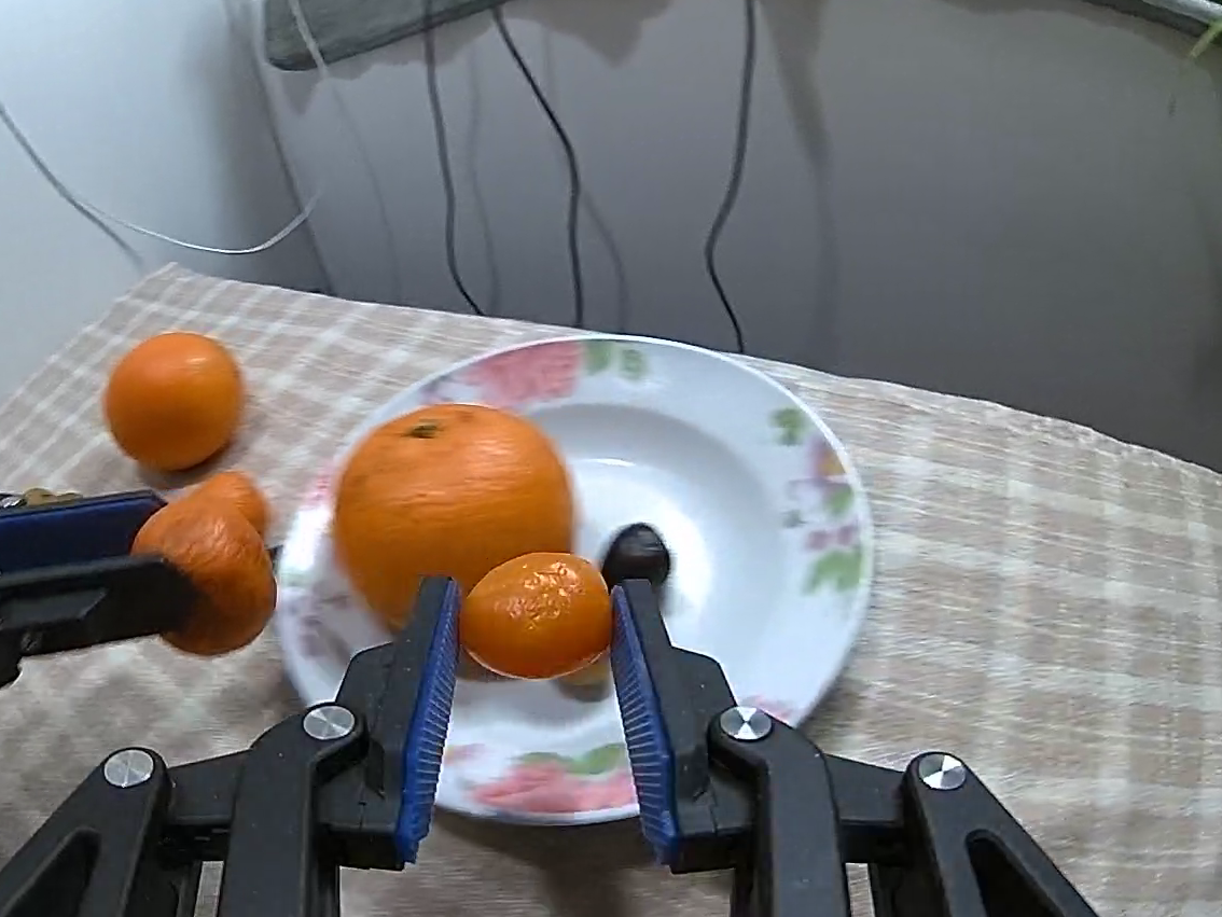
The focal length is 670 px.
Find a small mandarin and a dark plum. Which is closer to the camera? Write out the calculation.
Small mandarin: pixel (540, 617), depth ≈ 11.3 cm
Dark plum: pixel (637, 553), depth ≈ 19.0 cm
Compare the depths: 11.3 < 19.0
Closer: small mandarin
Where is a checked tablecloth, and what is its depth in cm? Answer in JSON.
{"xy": [1063, 612], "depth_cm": 16.2}
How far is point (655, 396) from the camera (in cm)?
24.1
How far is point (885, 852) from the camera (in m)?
0.06
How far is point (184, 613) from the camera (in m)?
0.13
